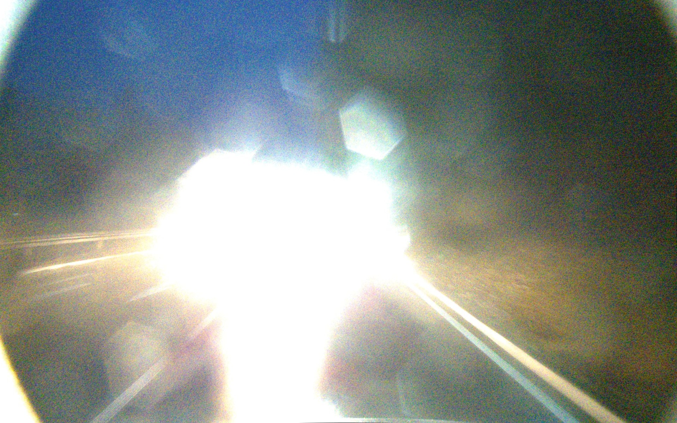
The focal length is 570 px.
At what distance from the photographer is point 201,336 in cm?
715

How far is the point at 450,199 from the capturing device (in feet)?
72.3

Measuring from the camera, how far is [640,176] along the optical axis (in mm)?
10390

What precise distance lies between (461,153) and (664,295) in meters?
23.3

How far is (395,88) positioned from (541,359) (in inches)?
1042

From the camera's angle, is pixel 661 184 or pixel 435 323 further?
pixel 661 184

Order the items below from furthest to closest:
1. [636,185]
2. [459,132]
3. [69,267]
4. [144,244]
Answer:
[459,132], [144,244], [69,267], [636,185]

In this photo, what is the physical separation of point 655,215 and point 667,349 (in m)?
3.60

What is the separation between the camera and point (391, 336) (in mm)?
6903

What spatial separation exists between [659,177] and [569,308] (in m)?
3.59

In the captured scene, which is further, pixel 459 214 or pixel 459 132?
pixel 459 132

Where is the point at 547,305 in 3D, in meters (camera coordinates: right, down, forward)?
(3.03, 1.38, 8.46)

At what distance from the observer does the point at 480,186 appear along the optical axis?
20456 millimetres

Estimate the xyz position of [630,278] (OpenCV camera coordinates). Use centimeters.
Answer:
(379, 88, 753)

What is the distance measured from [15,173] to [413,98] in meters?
20.2

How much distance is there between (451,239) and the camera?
15.4 m

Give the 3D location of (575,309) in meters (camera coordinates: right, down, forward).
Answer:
(3.16, 1.32, 7.77)

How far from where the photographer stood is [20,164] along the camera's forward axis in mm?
26803

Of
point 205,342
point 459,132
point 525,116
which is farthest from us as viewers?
point 459,132

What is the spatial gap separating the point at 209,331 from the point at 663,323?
216 inches

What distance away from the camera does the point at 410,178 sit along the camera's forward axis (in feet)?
133

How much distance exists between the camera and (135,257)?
20.8 meters

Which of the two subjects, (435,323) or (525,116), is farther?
(525,116)
